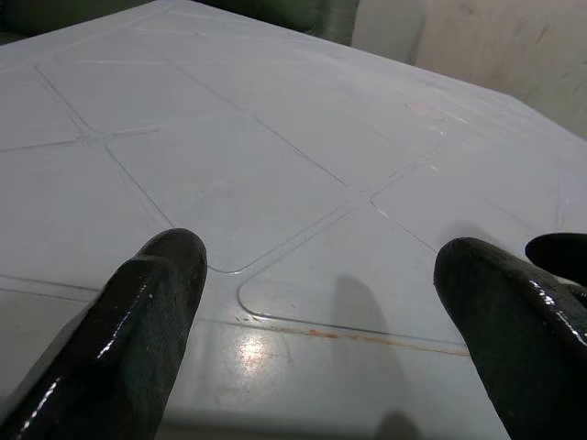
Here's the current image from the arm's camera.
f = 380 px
Query: Give me the range from the camera to the spot at 73,323.
Result: About 2.5 in.
Query: So how far away from us is the spot at 359,372 in this picture?
Result: I'd say 4.5 in.
Query: What is the Euclidean distance between the spot at 517,405 and the spot at 156,325?
Result: It's about 2.7 in.
Query: The spot at 65,262 and the spot at 156,325: which is further from the camera?
Result: That's the spot at 65,262.
Query: checking depth order, the spot at 115,70 or the spot at 517,405 nearer the camera?
Result: The nearer one is the spot at 517,405.
Query: The spot at 143,261 — depth?
Result: Depth: 2.9 in.
Query: Estimate the distance that separates the spot at 115,70 and the spot at 65,262.
Result: The distance is about 8.4 in.
